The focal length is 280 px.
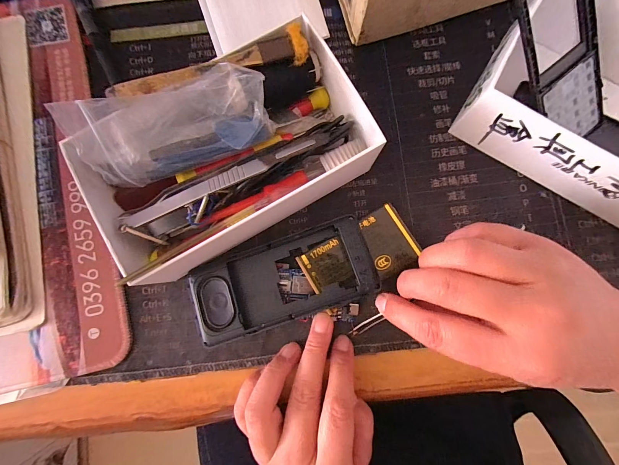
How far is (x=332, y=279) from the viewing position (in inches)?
7.64

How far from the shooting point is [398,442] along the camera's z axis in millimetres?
354

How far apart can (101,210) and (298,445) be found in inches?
7.28

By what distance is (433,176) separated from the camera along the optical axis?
213 millimetres

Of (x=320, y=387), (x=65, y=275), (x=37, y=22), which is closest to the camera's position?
(x=320, y=387)

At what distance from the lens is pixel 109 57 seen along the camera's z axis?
8.83 inches

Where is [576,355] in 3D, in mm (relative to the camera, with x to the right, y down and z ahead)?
(123, 57, 129)

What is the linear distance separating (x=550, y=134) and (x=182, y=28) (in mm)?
278

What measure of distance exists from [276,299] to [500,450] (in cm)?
39.1

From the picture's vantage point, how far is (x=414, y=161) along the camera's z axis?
21.3 centimetres

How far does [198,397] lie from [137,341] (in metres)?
0.060

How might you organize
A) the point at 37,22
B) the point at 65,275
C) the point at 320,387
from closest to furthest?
1. the point at 320,387
2. the point at 65,275
3. the point at 37,22

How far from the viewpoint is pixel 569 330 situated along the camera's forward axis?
0.425 feet

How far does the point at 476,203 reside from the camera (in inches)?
8.29

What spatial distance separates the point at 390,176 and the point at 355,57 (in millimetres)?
101

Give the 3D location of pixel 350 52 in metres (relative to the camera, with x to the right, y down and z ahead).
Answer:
(0.033, -0.145, 0.225)

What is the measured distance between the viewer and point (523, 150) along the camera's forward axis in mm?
189

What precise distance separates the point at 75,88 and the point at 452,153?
0.301m

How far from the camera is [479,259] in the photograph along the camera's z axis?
13.8cm

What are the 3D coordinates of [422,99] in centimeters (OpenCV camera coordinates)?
(8.8, -10.4, 21.8)

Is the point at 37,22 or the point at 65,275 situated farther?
the point at 37,22

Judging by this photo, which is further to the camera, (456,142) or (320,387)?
(456,142)

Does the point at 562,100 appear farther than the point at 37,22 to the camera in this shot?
No
